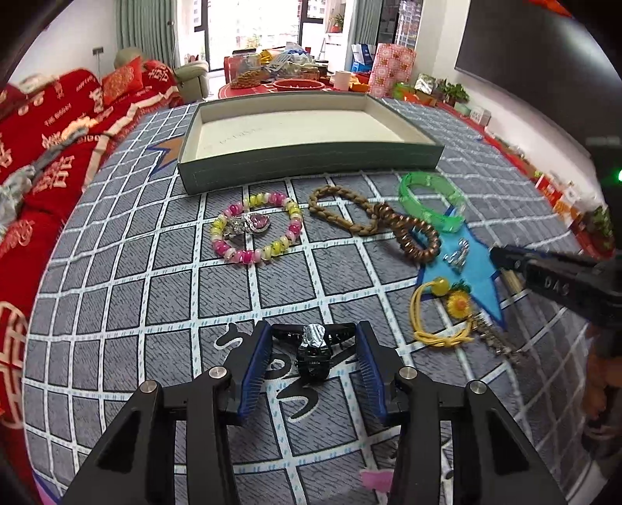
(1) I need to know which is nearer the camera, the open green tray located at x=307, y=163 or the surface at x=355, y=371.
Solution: The surface at x=355, y=371 is closest.
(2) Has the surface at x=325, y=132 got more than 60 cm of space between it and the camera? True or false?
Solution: False.
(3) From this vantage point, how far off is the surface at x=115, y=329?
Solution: Close to 12.9 cm.
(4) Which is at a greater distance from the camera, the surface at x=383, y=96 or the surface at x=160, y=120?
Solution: Farther: the surface at x=383, y=96
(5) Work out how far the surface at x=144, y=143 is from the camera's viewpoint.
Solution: Maybe 29.6 cm.
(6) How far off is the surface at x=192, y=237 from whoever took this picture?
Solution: Depth: 18.2 cm.
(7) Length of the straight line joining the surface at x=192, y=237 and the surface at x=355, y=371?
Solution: Best guess: 16.1 cm.
